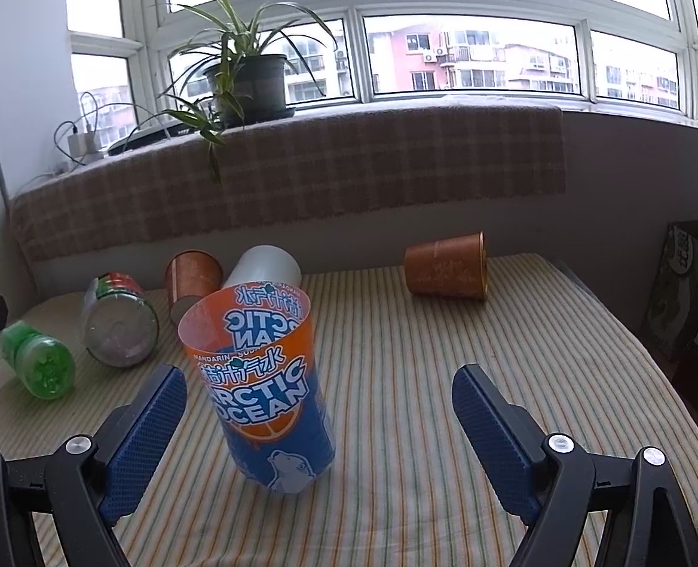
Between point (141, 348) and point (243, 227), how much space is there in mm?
224

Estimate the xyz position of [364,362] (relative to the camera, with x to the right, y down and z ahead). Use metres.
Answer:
(0.013, 0.068, 0.312)

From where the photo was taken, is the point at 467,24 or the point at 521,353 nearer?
the point at 521,353

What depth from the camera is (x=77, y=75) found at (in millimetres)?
654

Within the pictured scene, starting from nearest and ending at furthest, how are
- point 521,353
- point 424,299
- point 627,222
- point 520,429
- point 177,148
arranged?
1. point 520,429
2. point 521,353
3. point 424,299
4. point 177,148
5. point 627,222

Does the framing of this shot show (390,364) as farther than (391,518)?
Yes

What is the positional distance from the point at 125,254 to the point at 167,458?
0.383m

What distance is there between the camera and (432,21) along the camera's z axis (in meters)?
0.961

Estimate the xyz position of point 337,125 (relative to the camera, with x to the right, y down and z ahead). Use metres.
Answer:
(-0.012, -0.193, 0.421)

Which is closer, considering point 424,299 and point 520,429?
point 520,429

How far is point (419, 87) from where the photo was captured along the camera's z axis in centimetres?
107.9

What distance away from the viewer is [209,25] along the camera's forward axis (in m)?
0.902

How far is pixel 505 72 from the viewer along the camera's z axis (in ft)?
3.426

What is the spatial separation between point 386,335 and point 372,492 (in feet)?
0.540

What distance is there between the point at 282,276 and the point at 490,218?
0.996 feet

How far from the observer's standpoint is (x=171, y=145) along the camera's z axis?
432 mm

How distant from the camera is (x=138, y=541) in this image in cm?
16.0

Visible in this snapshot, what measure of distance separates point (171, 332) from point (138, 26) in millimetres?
1129

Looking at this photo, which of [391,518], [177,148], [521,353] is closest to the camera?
[391,518]

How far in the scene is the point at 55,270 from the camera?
1.645ft

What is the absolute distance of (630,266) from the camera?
52.6 centimetres

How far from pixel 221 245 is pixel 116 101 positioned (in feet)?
2.653

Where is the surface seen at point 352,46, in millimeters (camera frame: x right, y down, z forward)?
(24, -740, 984)
